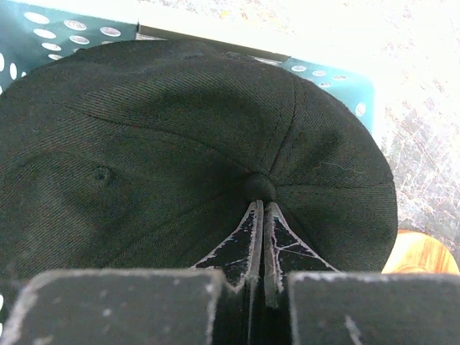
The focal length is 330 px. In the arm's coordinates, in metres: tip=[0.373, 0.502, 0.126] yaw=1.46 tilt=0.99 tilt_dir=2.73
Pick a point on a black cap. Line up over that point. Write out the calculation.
Black cap: pixel (140, 146)
Spot straight below the gripper: (206, 204)
Gap right in the image ≈ -0.053 m
Gap up in the image ≈ 0.027 m
Image right, in the arm's axes = (cos(yaw), sin(yaw)) = (cos(1.46), sin(1.46)) = (0.111, 0.994)
Image up, in the arm's axes = (-sin(yaw), cos(yaw)) = (-0.994, 0.111)
Move = gap right × image right + gap up × image up = -0.053 × (0.111, 0.994) + 0.027 × (-0.994, 0.111) = (-0.033, -0.050) m
Target = tip + move = (0.373, 0.502) + (-0.033, -0.050) = (0.340, 0.452) m
Length of the move = √((-0.033)² + (-0.050)²) = 0.060 m
Already lined up (within 0.02 m)? 0.060 ≥ 0.02, so no
